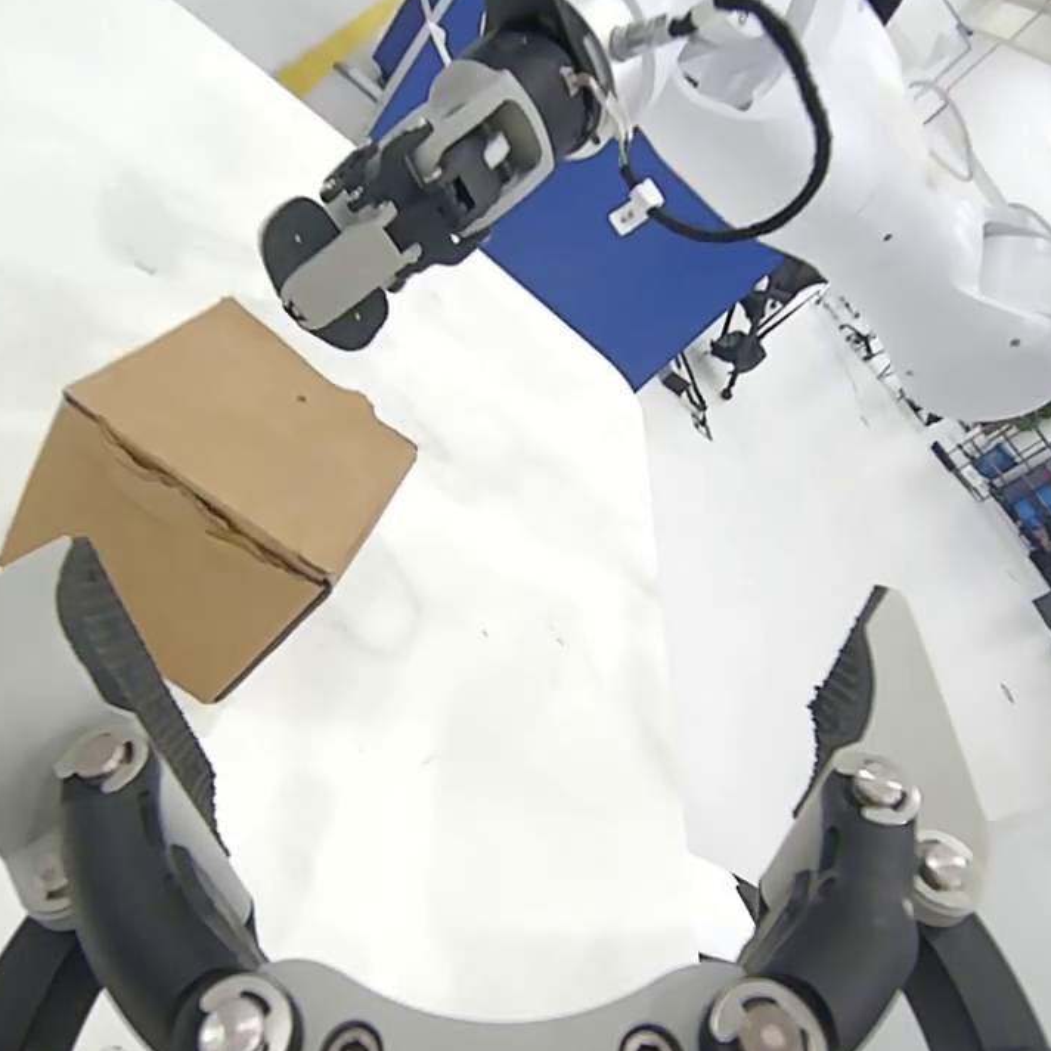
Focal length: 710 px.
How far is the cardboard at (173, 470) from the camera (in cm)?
17.6
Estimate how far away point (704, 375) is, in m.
3.34
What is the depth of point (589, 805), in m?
0.33
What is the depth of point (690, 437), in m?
2.83
